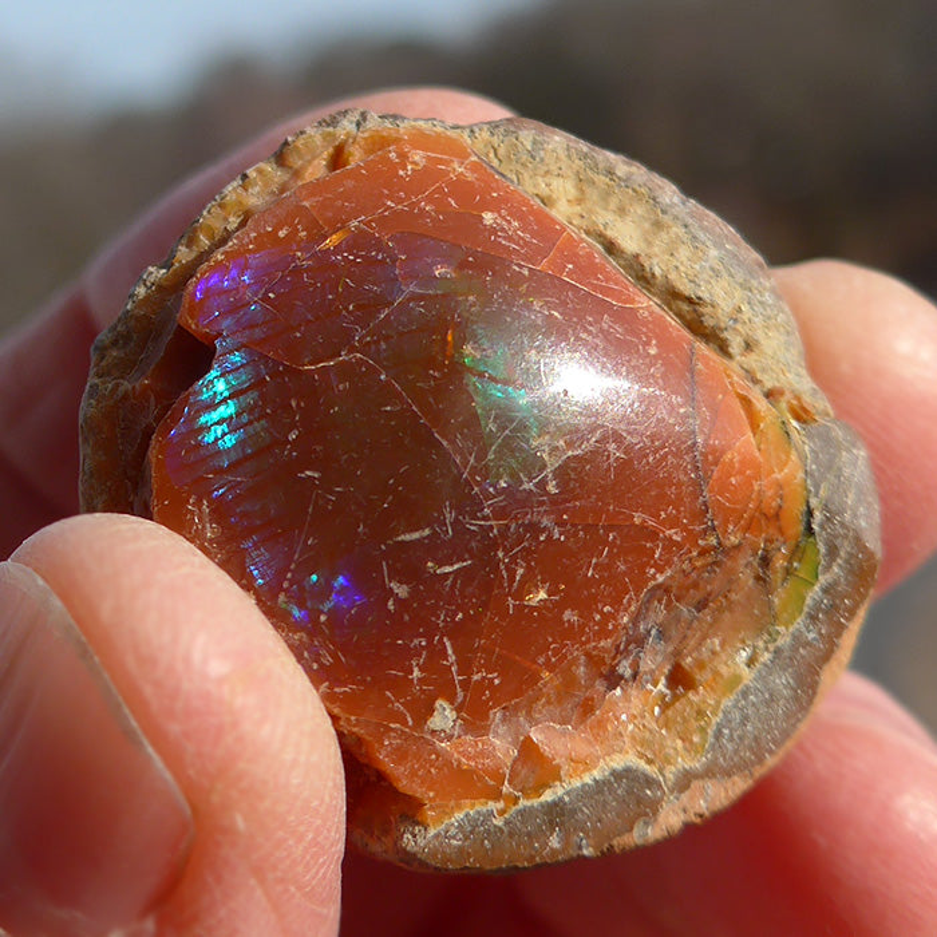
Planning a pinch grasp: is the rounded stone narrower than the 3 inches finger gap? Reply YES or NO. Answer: YES
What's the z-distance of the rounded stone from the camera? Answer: 2.8 inches
